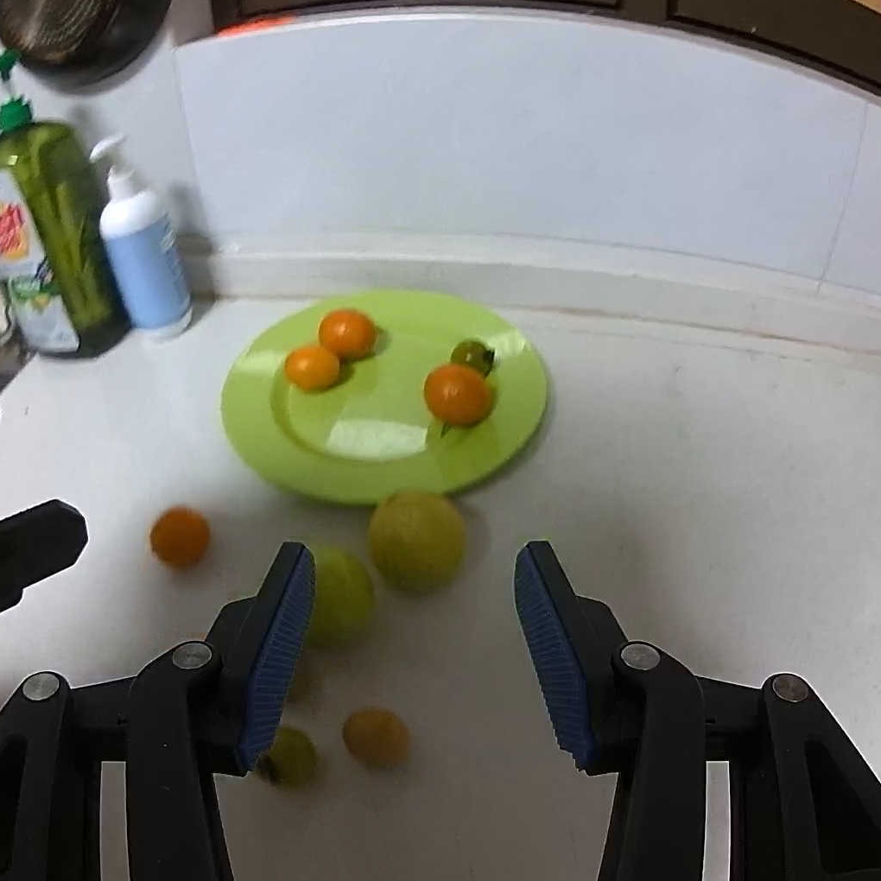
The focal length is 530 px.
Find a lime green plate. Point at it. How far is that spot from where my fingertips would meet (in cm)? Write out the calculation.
Where the fingertips would meet: pixel (418, 558), depth: about 12.9 cm
Lime green plate: pixel (321, 457), depth: about 32.3 cm
Forward = object depth - fingertip depth = 32.3 - 12.9 = 19.4 cm
Right of the fingertips: about -5.8 cm
Down from the fingertips: about -0.8 cm
Distance = sqrt(forward^2 + right^2 + down^2) = sqrt(19.4^2 + (-5.8)^2 + (-0.8)^2) = 20.3 cm
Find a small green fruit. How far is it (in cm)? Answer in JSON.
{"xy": [472, 355], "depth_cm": 36.4}
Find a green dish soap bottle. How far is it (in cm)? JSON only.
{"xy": [49, 241], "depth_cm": 35.1}
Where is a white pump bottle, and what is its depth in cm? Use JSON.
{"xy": [144, 250], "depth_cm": 38.5}
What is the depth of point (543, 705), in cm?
21.4
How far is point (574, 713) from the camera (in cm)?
7.1
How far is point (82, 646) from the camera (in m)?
0.232
